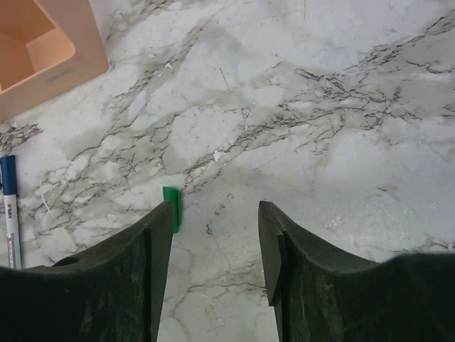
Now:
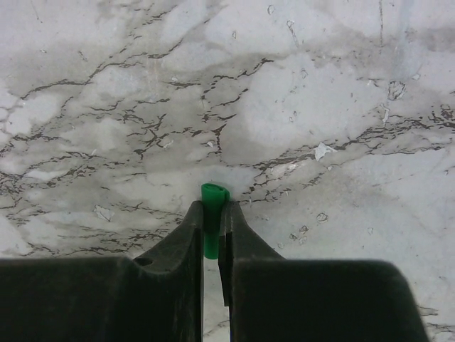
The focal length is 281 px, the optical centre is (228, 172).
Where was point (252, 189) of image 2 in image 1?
[185, 186]
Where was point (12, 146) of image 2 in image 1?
[68, 186]
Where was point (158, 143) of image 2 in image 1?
[134, 169]
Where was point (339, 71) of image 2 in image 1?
[213, 110]
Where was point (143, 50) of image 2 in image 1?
[121, 125]
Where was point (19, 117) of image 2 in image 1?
[71, 170]
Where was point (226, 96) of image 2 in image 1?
[161, 137]
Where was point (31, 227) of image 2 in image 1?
[77, 233]
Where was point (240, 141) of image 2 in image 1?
[173, 159]
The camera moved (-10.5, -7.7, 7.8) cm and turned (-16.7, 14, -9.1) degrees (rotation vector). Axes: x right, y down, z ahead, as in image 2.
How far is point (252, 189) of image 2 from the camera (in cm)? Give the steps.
In image 1: (185, 186)
Lens distortion: small
With the camera's turn undone = (185, 186) rotated by (16.7, -14, 9.1) degrees = (113, 87)
Disparity in x = 113 - 252 = -139 px
Pixels from centre = 113 - 228 = -115 px
Depth = (focal length * move right - pixels from centre * move ahead) / disparity = (281 * (-10.5) - (-115) * 7.8) / (-139) = (-2950.5 - (-897)) / (-139) = -2053.5 / (-139) = 14.8 cm
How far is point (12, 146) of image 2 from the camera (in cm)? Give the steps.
In image 1: (68, 186)
Lens distortion: small
With the camera's turn undone = (68, 186) rotated by (16.7, -14, 9.1) degrees = (-45, 58)
Disparity in y = 58 - 146 = -88 px
Pixels from centre = 58 - 172 = -114 px
Depth = (focal length * move down - pixels from centre * move ahead) / disparity = (281 * (-7.7) - (-114) * 7.8) / (-88) = (-2163.7 - (-889.2)) / (-88) = -1274.5 / (-88) = 14.5 cm
